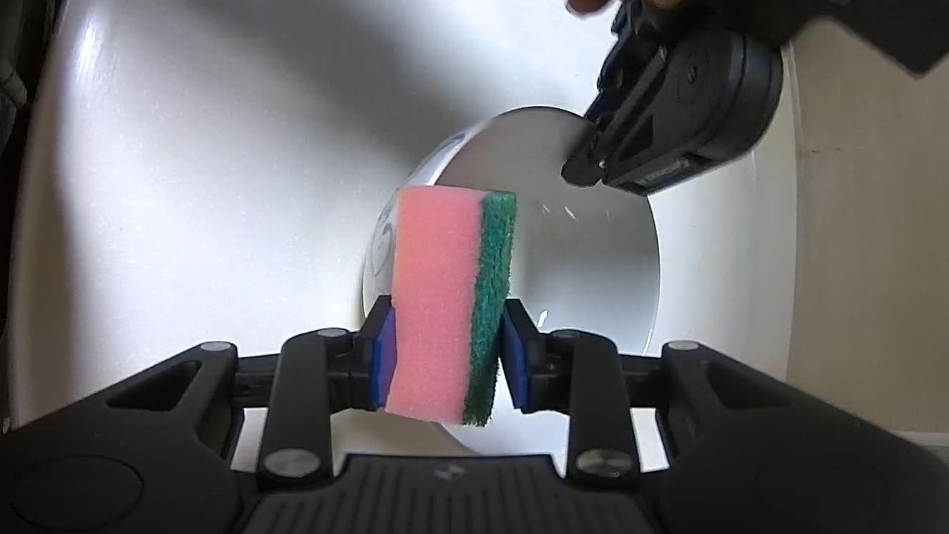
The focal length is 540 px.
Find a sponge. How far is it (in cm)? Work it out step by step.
Pixel: (454, 233)
Edge pixels: (391, 299), (502, 309)
Apparent size = √((502 − 391)² + (309 − 299)²) = 111 px
Real size ≈ 2.7 cm
Depth = focal length × real size / apparent size = 540 × 2.7 / 111 = 13.1 cm
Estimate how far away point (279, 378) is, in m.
0.080
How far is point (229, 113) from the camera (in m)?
0.204
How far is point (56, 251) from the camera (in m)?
0.163
